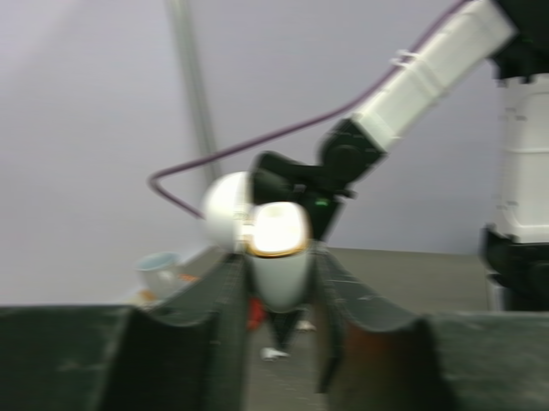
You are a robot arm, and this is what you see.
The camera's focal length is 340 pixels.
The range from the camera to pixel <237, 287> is 10 centimetres.
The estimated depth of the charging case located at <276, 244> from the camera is 12 centimetres.
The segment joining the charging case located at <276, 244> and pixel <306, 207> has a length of 28 centimetres.
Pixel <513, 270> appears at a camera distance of 40 centimetres.
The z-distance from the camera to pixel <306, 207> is 40 centimetres.
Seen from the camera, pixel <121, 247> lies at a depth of 78 centimetres.
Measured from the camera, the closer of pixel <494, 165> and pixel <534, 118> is pixel <534, 118>.
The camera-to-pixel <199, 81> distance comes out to 96 centimetres.
